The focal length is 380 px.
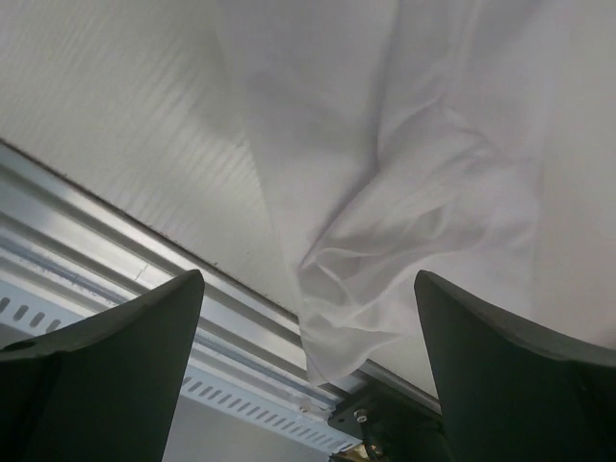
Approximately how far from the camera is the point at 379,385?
13.86 inches

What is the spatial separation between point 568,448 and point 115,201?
22.8 centimetres

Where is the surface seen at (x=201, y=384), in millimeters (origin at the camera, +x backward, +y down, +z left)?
(-318, 126, 91)

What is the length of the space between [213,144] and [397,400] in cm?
30.1

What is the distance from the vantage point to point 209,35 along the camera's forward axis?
17.7 cm

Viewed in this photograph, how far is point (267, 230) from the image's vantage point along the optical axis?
24.1 cm

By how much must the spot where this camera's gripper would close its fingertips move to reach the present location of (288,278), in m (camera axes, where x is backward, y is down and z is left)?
(-0.116, 0.012, 0.013)

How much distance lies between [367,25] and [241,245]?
14.5 cm

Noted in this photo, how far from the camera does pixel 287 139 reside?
0.208 metres

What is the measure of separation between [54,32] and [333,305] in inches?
8.41

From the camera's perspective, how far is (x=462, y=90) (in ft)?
0.600

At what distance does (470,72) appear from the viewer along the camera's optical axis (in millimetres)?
181

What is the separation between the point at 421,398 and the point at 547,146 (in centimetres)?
26.3

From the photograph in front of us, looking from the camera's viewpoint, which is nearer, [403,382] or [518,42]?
[518,42]

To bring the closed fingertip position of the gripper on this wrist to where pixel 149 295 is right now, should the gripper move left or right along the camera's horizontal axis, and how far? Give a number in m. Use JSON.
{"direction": "left", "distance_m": 0.046}

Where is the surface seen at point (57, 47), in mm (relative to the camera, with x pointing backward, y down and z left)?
(-174, -88, 118)

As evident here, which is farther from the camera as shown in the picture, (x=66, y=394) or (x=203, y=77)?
(x=203, y=77)

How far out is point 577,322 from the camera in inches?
13.01

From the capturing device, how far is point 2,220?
21.6cm

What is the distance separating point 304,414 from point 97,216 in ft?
0.847

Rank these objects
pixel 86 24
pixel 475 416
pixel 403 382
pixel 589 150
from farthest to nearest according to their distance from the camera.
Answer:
pixel 403 382 → pixel 589 150 → pixel 86 24 → pixel 475 416

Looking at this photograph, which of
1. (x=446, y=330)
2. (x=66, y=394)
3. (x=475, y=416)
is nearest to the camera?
(x=66, y=394)

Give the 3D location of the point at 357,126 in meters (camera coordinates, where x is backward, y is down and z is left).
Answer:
(-0.209, -0.061, -0.027)

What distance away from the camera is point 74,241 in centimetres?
22.8

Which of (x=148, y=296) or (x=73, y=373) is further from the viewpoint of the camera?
(x=148, y=296)

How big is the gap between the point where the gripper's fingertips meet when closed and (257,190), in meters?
0.092

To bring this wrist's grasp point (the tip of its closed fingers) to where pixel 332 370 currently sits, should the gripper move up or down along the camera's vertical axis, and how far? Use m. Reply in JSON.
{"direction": "down", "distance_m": 0.085}
